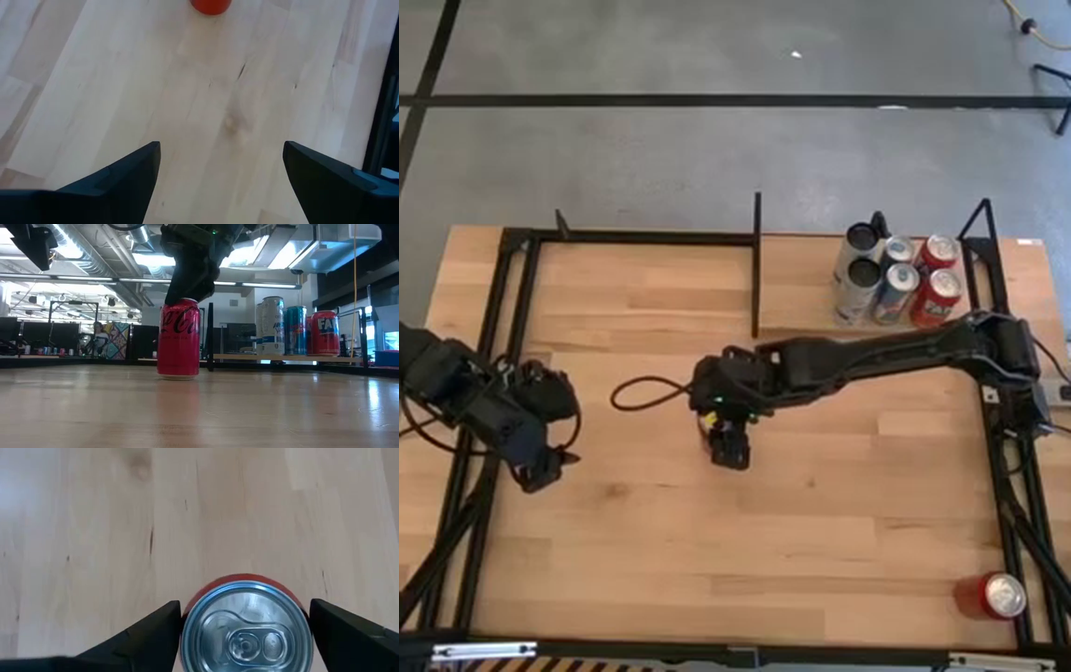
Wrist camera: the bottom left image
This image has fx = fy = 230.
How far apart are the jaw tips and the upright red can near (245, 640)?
1.7 centimetres
